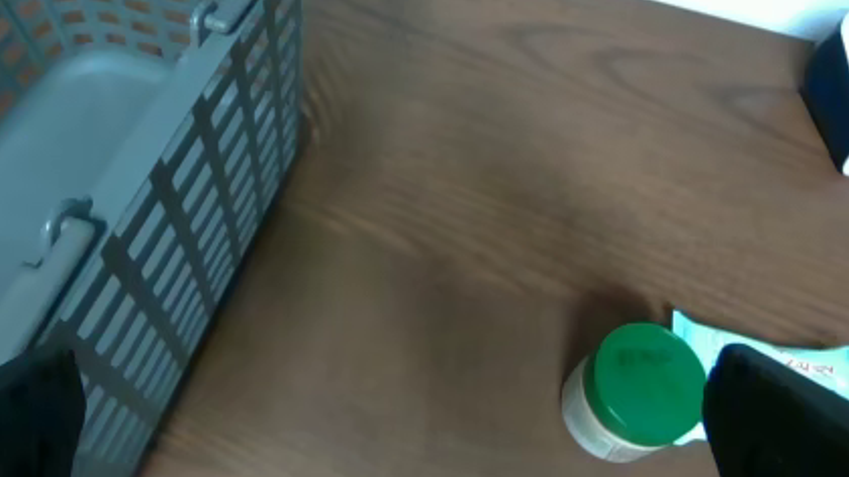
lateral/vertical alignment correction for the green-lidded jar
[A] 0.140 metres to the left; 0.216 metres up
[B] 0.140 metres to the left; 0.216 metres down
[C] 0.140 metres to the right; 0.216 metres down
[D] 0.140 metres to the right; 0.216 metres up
[C] 0.140 metres to the right; 0.216 metres down
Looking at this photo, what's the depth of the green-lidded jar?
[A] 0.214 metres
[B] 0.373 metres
[B] 0.373 metres
